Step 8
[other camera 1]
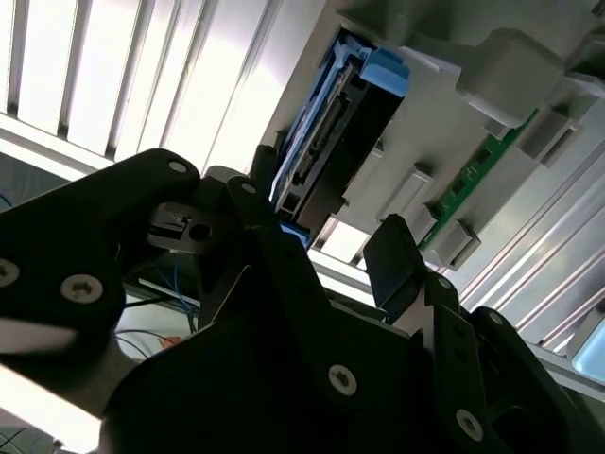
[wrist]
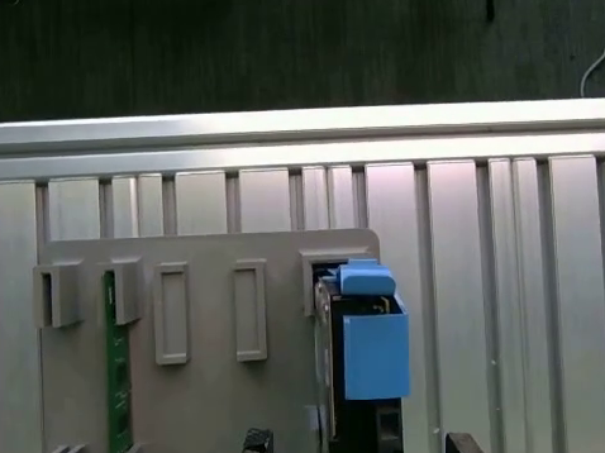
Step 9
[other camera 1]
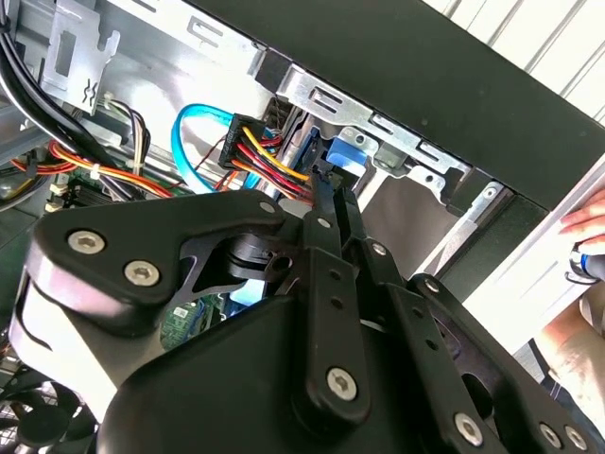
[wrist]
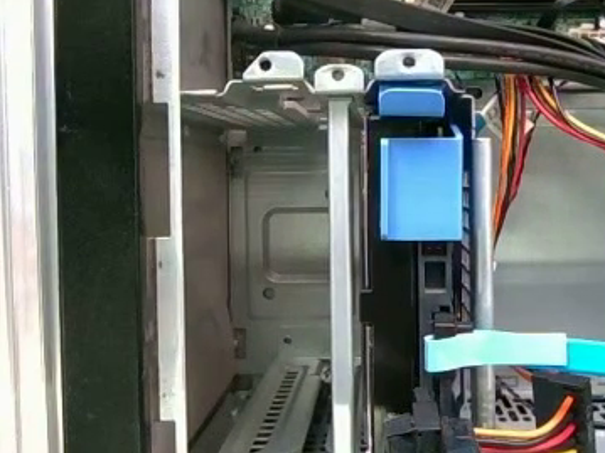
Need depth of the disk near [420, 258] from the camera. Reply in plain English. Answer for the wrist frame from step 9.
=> The distance from the camera to the disk near [420, 258] comes out to 0.174 meters.
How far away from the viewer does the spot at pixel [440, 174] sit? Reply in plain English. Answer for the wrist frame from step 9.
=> From where the picture was taken, the spot at pixel [440, 174] is about 0.165 meters away.
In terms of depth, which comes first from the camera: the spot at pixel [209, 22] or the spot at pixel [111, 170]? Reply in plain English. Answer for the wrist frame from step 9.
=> Looking at the spot at pixel [209, 22] and the spot at pixel [111, 170], what sits nearer the lens is the spot at pixel [111, 170].
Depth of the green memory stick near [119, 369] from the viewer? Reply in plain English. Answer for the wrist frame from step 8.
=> The range from the camera to the green memory stick near [119, 369] is 0.290 meters.
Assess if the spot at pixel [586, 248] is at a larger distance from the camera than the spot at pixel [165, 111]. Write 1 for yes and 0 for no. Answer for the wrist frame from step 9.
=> 1
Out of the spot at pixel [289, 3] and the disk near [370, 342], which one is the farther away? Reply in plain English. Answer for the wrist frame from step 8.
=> Between the disk near [370, 342] and the spot at pixel [289, 3], the one that lies farther from the camera is the spot at pixel [289, 3].
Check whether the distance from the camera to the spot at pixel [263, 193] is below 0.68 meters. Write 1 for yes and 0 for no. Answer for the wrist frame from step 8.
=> 1
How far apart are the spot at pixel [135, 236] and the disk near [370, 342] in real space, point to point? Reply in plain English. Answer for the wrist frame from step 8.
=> Straight-line distance, the spot at pixel [135, 236] to the disk near [370, 342]: 0.204 meters.
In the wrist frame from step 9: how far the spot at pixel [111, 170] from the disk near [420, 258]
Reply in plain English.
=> A straight line from the spot at pixel [111, 170] to the disk near [420, 258] would be 0.079 meters long.
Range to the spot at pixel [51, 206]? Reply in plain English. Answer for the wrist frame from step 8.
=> The z-distance from the camera to the spot at pixel [51, 206] is 0.316 meters.
